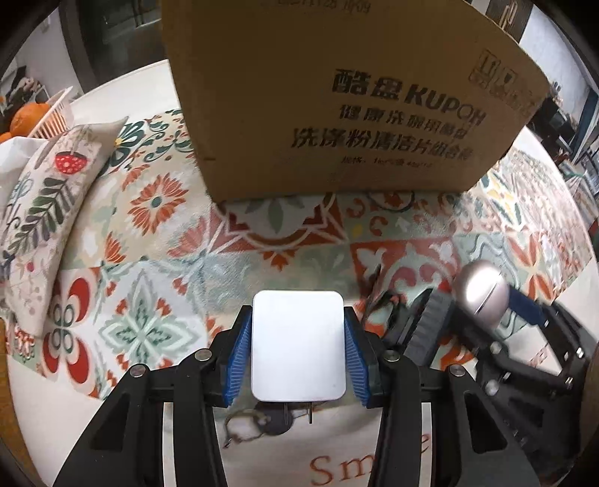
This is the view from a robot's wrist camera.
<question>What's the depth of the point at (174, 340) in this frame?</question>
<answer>Around 11.4 centimetres.</answer>
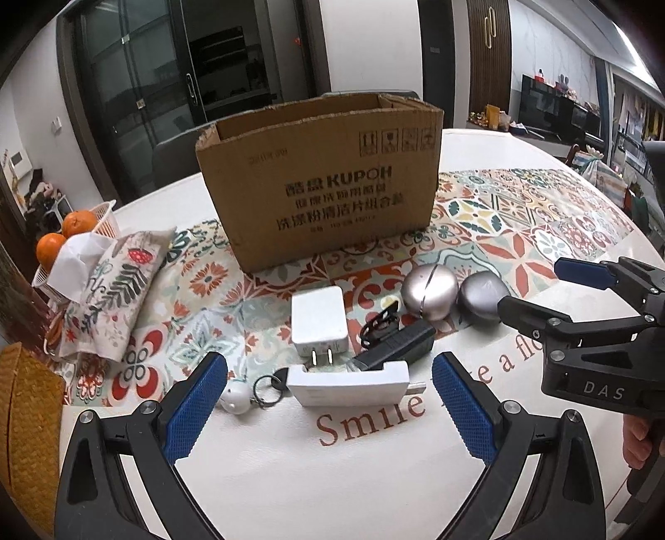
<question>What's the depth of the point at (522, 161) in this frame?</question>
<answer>Around 46.1 centimetres.</answer>
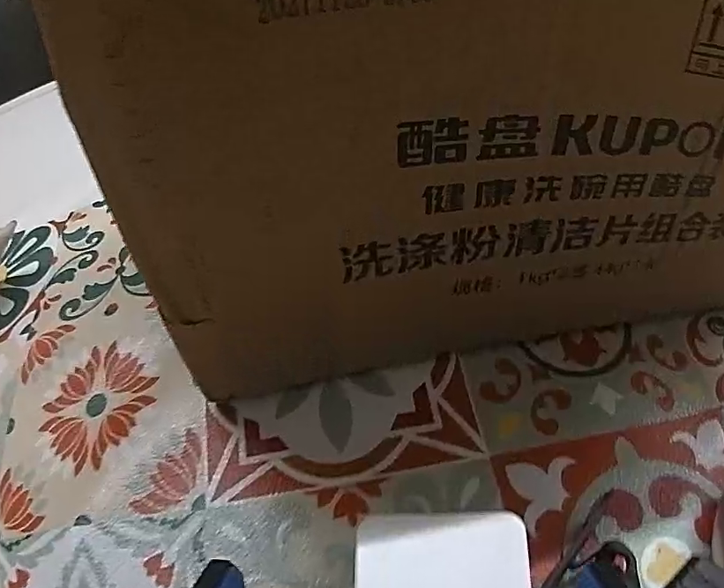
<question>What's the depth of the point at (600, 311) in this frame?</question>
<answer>Around 17.7 centimetres.</answer>
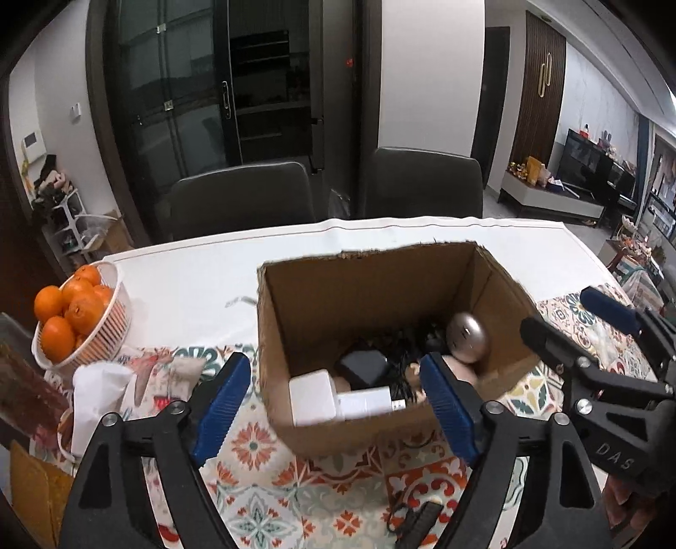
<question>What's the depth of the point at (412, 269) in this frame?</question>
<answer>Around 25.9 centimetres.</answer>
